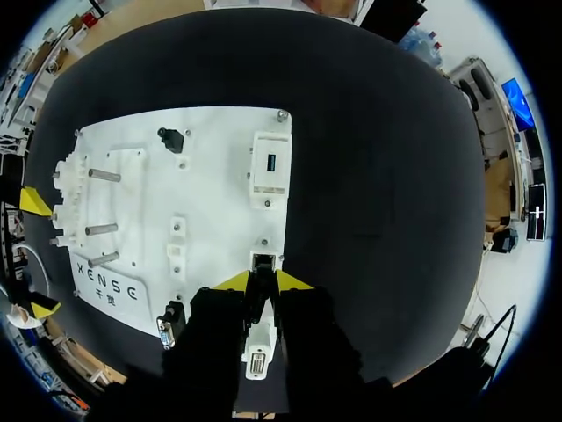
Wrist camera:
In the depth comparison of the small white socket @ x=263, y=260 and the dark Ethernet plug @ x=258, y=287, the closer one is the dark Ethernet plug.
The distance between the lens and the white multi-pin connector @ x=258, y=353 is 97 millimetres.
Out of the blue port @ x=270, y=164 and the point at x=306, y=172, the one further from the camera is the point at x=306, y=172.
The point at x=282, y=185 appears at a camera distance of 134 millimetres.
